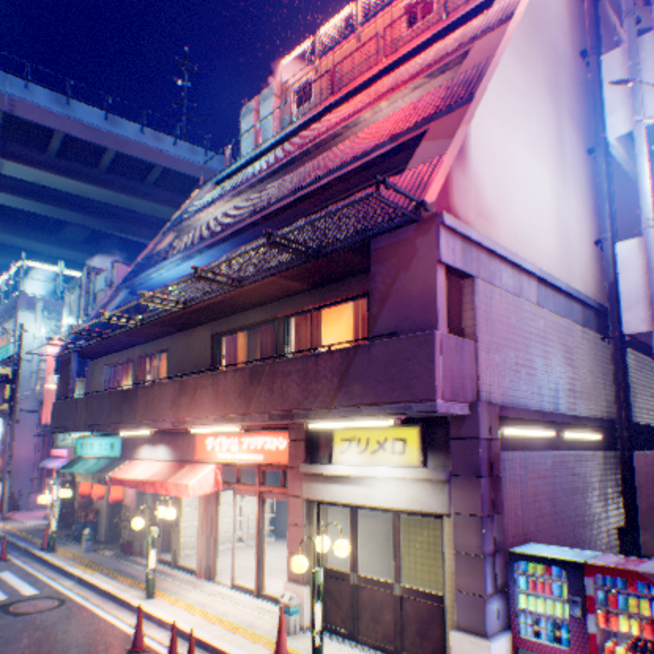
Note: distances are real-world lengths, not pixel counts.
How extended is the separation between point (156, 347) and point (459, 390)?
1198 centimetres

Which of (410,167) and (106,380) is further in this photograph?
(106,380)

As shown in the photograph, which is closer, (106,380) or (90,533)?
(90,533)

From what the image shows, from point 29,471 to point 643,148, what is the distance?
3204cm

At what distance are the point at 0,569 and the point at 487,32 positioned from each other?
20.5m

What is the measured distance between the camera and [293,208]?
585 inches

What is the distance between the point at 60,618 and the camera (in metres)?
10.6

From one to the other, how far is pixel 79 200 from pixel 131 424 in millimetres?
35242

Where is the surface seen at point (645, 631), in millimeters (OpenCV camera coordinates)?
(4176, 4016, 6384)

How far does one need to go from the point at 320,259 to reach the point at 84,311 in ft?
67.4

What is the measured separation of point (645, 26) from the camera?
55.6 feet

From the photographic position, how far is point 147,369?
59.7 ft

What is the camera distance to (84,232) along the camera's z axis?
5293 centimetres

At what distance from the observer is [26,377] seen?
29.3 m

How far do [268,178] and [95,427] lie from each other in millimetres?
10726

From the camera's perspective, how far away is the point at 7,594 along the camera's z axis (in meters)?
12.3

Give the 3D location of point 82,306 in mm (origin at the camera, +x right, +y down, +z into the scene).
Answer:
(-12835, -959, 26254)

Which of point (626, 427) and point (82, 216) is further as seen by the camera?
point (82, 216)

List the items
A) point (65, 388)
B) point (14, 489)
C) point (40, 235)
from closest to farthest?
point (65, 388) → point (14, 489) → point (40, 235)

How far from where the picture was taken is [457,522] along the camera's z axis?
25.5ft

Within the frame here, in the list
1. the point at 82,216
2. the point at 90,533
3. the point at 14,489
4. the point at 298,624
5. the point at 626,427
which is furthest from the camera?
the point at 82,216

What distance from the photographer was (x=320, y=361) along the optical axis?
9.25 m

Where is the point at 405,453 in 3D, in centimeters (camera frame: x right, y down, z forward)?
(136, 224, 868)
